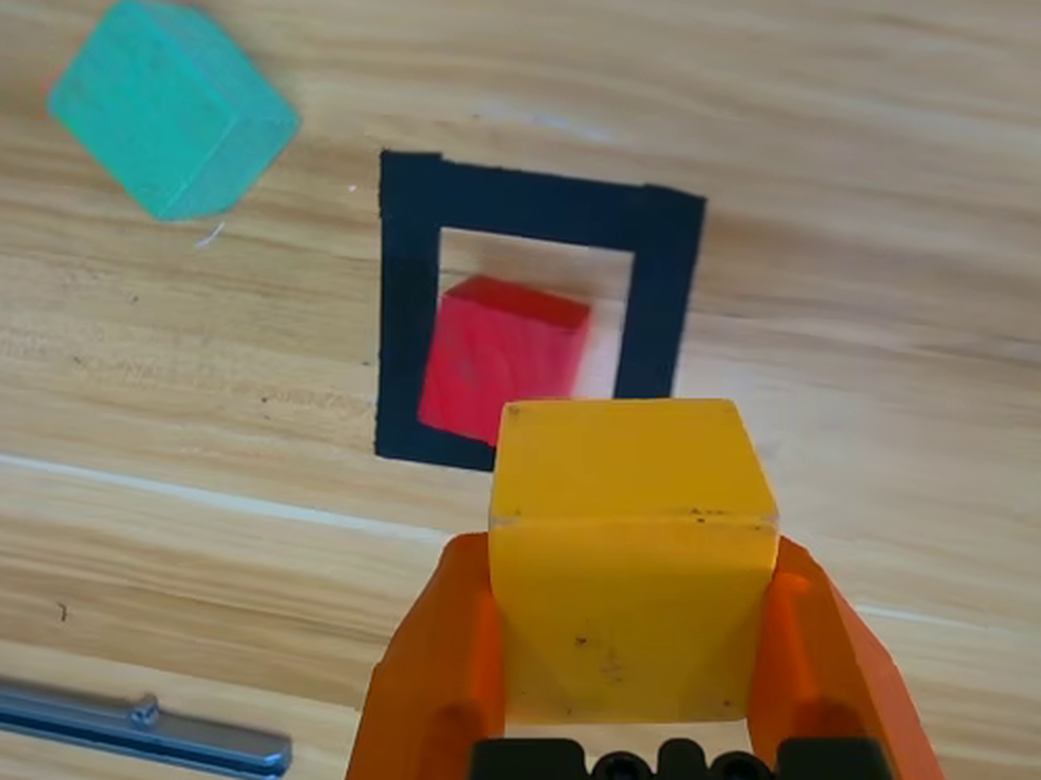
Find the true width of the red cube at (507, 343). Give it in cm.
4.1 centimeters
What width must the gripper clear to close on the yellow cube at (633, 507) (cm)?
4.1 centimeters
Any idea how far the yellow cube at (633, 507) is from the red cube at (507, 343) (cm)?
12.6 centimeters
